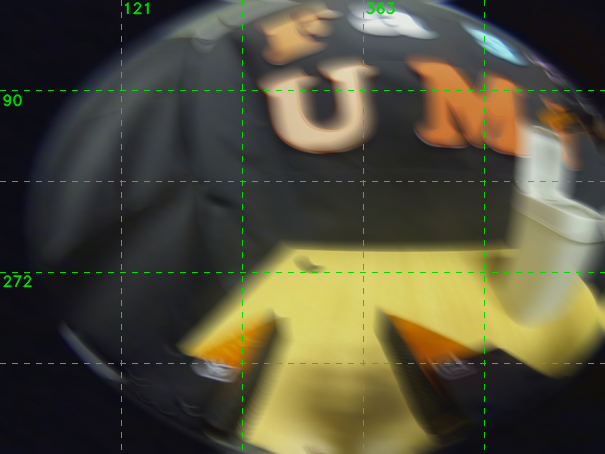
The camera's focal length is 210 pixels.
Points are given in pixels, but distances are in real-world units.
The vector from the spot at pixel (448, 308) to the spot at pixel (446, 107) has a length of 56 centimetres.
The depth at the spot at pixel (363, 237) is 61 centimetres.
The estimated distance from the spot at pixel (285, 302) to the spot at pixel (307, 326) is 11 centimetres.
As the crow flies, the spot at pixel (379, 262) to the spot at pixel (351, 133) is 42 centimetres.
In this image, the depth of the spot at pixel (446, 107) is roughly 33 centimetres.
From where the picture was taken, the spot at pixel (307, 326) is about 37 centimetres away.
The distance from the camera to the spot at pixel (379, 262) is 56 centimetres.
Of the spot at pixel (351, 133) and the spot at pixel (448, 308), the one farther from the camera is the spot at pixel (351, 133).
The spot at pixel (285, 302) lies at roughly 46 centimetres from the camera.
